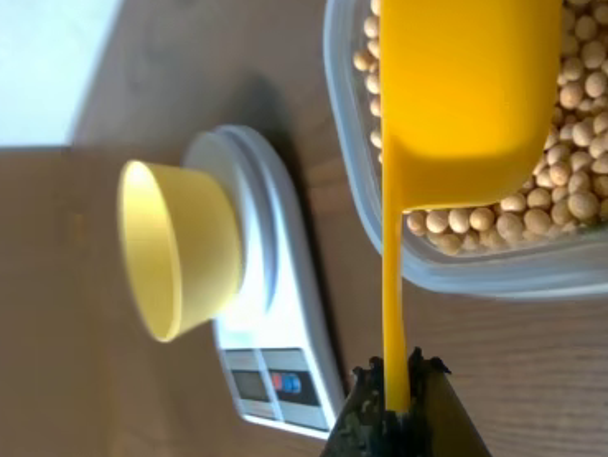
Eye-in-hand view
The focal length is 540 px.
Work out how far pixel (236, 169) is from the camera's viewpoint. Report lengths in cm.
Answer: 34.7 cm.
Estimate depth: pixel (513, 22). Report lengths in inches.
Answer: 3.5 in.
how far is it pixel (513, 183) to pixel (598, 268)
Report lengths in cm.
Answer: 3.2 cm.
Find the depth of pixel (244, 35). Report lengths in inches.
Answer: 15.6 in.
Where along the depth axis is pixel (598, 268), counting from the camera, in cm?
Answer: 11.0 cm.
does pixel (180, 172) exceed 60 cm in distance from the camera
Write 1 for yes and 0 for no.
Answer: 0
